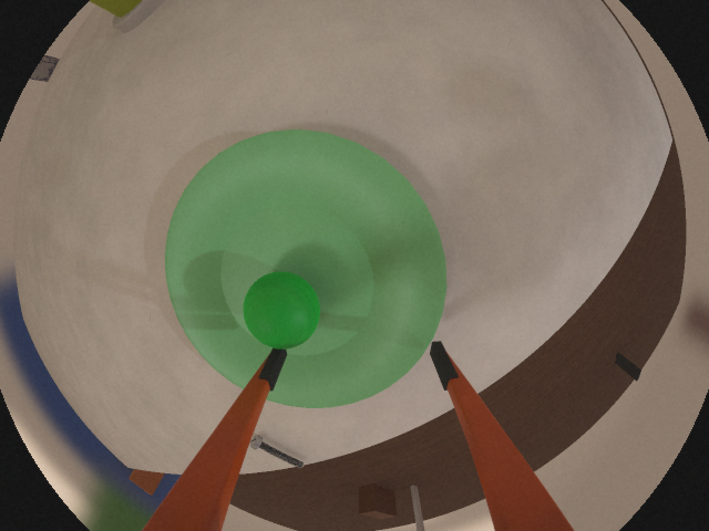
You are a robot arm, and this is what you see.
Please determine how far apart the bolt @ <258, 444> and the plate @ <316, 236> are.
7.5in or so.

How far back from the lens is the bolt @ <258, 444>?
6.0in, roughly.

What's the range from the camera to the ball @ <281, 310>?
Roughly 3.5in.

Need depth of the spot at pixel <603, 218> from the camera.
It's 4.3in away.

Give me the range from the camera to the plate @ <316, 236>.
Somewhere near 4.5in.

